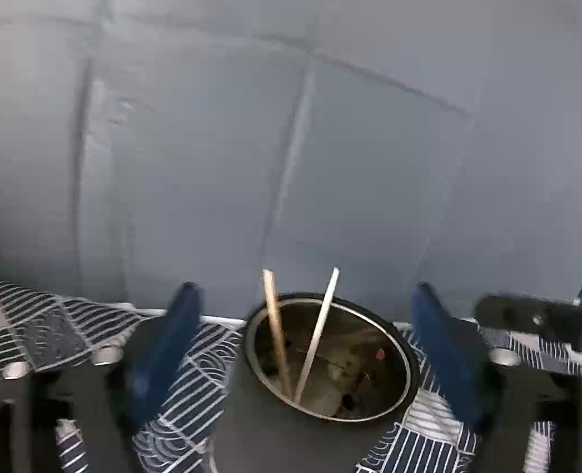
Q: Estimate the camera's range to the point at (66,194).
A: 29.3 cm.
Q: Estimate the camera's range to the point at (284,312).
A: 21.8 cm.
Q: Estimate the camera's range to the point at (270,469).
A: 17.3 cm.
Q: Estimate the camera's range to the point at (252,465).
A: 18.0 cm.
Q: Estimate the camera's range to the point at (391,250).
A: 40.1 cm.
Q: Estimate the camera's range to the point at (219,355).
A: 35.9 cm.
